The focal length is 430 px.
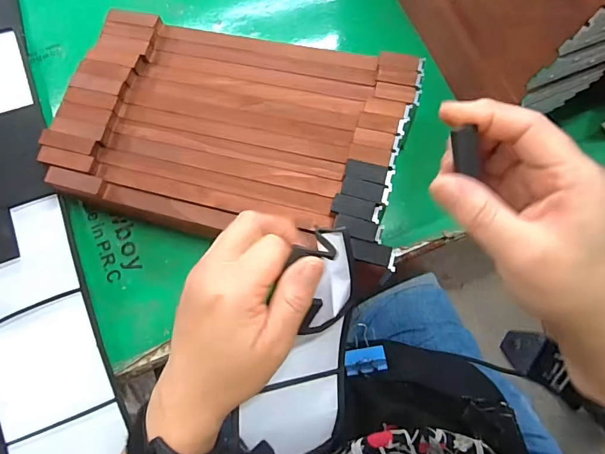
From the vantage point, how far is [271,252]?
0.828ft

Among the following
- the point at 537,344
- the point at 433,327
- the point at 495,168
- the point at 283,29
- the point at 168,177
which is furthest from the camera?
the point at 433,327

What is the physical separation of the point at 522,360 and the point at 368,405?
163mm

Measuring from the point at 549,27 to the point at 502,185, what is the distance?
13.8 cm

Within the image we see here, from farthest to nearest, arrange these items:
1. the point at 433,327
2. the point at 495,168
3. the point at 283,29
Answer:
the point at 433,327
the point at 283,29
the point at 495,168

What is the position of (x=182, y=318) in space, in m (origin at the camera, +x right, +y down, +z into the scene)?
(-0.075, 0.058, 0.264)

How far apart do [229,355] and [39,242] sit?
0.247m

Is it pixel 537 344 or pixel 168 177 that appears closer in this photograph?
pixel 537 344

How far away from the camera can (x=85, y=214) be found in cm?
39.7

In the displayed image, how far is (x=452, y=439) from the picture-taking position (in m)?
0.390

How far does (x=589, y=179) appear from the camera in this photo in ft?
0.680

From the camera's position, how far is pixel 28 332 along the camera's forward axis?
35.2 cm

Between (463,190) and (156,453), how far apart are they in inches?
9.01

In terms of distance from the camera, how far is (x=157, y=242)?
394 millimetres

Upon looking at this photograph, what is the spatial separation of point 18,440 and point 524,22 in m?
0.514

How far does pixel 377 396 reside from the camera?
0.424 metres

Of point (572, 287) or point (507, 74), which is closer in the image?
point (572, 287)

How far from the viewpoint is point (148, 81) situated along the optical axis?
0.388 meters

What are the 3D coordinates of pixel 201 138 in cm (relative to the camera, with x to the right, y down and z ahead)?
(-8.8, -7.7, 36.7)

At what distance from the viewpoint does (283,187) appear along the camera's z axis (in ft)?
1.144

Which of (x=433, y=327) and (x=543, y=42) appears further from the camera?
(x=433, y=327)

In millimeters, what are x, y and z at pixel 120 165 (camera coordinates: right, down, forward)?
(-159, -54, 364)

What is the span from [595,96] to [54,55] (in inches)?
21.42
